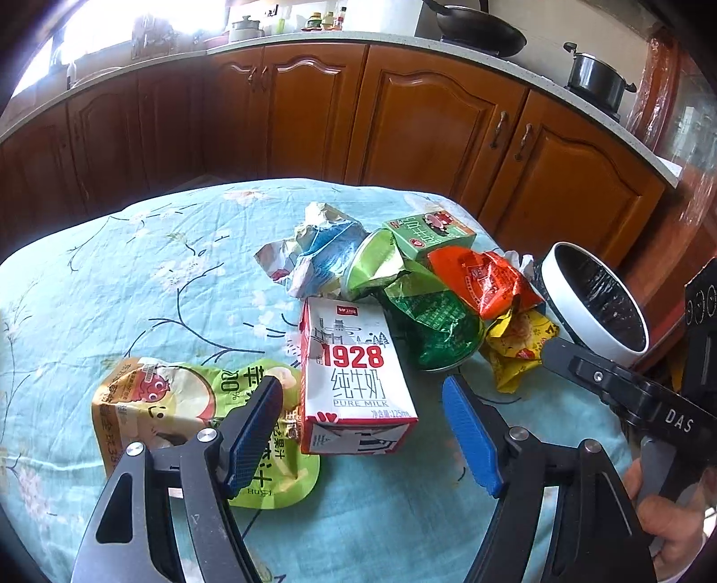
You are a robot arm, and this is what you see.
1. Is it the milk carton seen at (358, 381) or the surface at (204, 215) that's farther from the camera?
The surface at (204, 215)
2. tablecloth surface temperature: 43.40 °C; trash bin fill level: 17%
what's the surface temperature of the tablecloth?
43.40 °C
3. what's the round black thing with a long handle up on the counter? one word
pan
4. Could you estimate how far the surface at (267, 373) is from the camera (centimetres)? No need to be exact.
Roughly 15 cm
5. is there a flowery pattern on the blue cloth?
yes, the blue cloth has a flower and branch pattern on it.
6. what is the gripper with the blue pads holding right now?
nothing, its jaws are open
